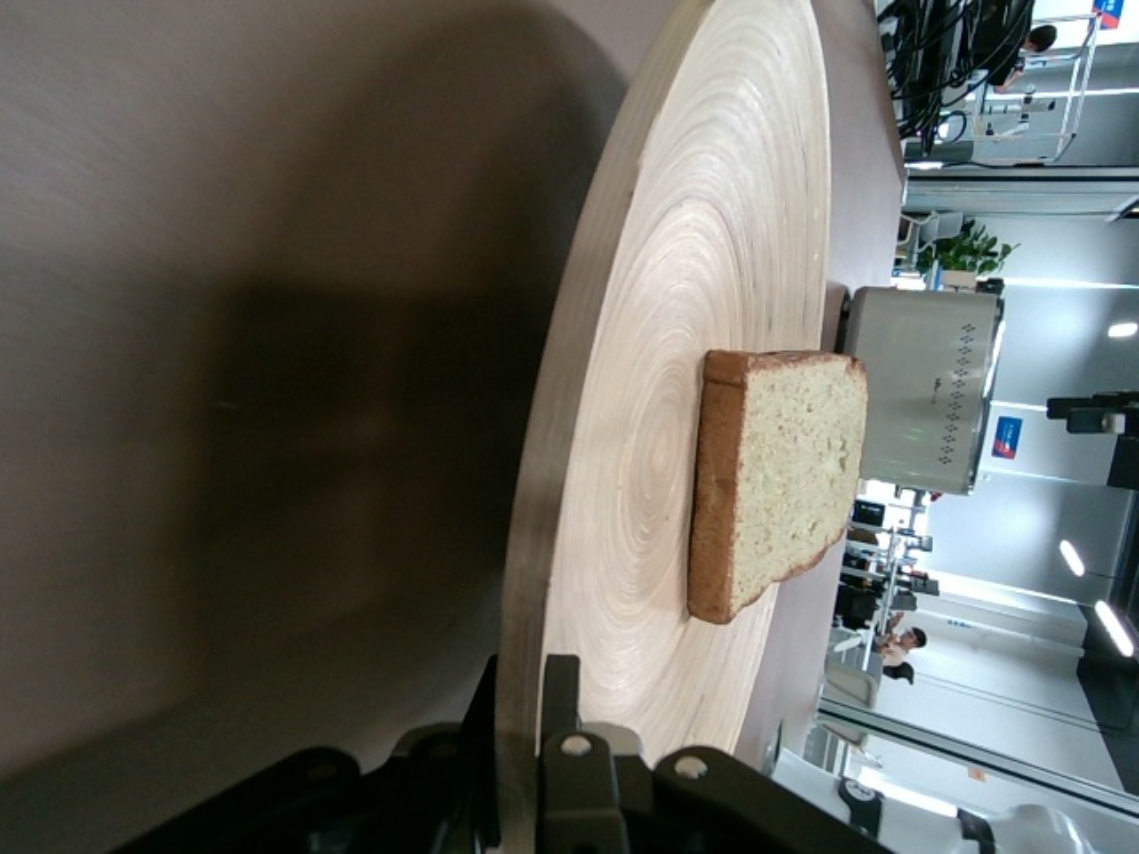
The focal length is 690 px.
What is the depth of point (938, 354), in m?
0.81
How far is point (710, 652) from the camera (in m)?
0.32
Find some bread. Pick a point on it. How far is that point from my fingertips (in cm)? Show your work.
Where the fingertips would meet: pixel (531, 695), depth ~ 16.4 cm
Bread: pixel (780, 413), depth ~ 29.4 cm
Forward = object depth - fingertip depth = 29.4 - 16.4 = 13.0 cm
Right of the fingertips ~ 9.8 cm
Down from the fingertips ~ -7.1 cm
Straight-line distance = sqrt(forward**2 + right**2 + down**2) = sqrt(13.0**2 + 9.8**2 + (-7.1)**2) = 17.8 cm
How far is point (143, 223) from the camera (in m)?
0.11
